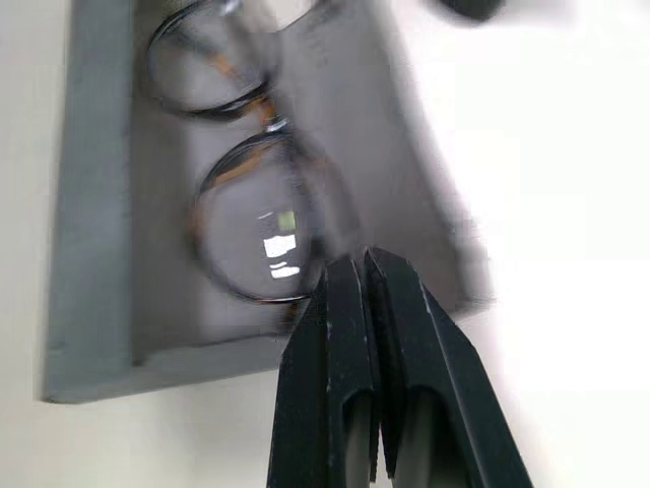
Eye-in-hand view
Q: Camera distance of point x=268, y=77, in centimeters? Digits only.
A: 17.1
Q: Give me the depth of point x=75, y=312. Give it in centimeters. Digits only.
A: 10.3
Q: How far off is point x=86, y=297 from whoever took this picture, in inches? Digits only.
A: 4.1
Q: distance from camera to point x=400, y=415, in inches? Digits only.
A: 2.4
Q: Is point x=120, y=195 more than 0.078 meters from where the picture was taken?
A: yes
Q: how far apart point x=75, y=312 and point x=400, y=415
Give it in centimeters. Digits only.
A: 8.7
